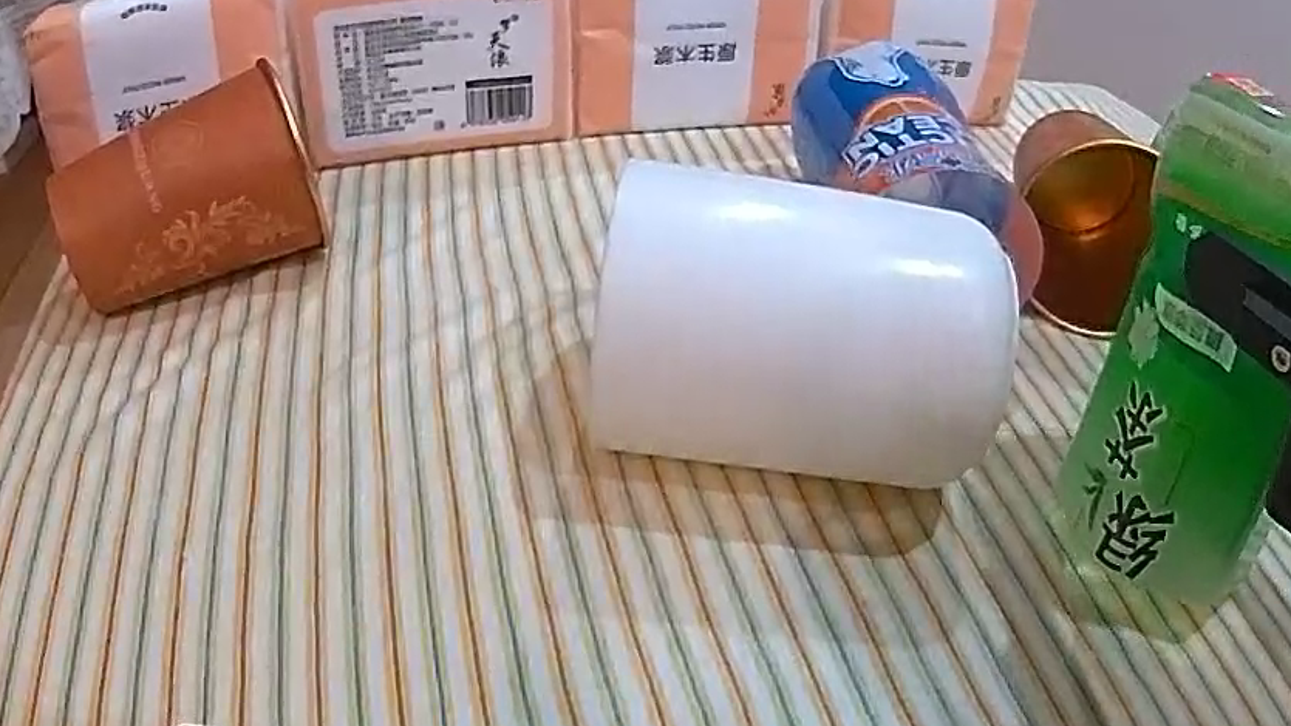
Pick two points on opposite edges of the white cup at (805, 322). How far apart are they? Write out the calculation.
Actual size ≈ 6.9 cm
Edges: (786, 473), (823, 187)
Apparent size = √((823 − 786)² + (473 − 187)²) = 288 px
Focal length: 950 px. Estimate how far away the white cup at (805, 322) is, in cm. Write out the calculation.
Distance from the camera = focal length × actual size / apparent size = 950 × 6.9 / 288 = 22.8 cm
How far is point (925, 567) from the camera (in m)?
0.228
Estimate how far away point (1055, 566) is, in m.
0.228
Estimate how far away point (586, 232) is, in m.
0.336
